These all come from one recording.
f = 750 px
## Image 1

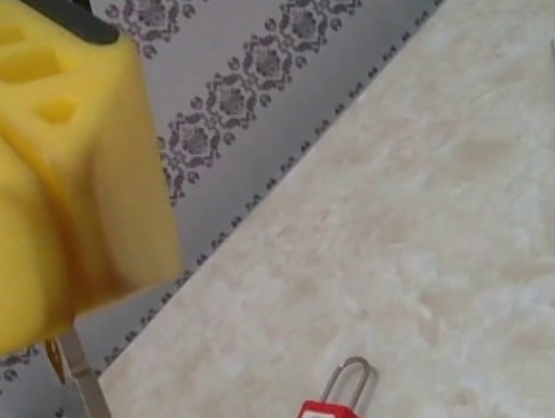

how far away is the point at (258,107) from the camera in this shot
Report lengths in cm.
85.6 centimetres.

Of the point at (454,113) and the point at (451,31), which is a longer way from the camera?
The point at (451,31).

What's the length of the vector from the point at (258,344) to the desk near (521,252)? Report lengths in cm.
22.1 centimetres.

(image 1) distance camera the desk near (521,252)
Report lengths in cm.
51.4 centimetres.

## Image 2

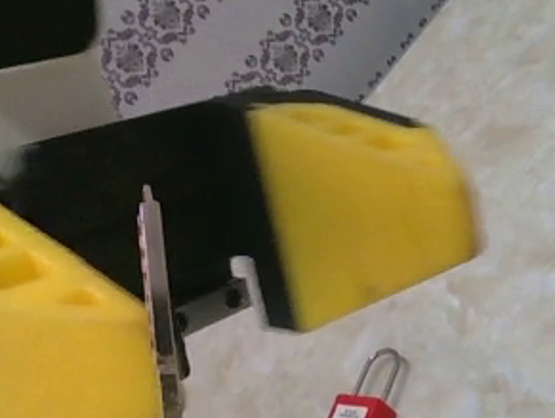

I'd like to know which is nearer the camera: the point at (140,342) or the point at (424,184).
The point at (140,342).

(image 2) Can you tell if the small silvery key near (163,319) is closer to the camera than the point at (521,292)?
Yes.

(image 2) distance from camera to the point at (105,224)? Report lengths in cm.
17.9 centimetres.

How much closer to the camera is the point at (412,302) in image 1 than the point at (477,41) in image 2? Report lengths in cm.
19.2 centimetres.

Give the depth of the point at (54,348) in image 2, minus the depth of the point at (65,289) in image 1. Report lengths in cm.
2.8 centimetres.

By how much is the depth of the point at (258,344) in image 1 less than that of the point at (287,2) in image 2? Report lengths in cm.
22.1 centimetres.

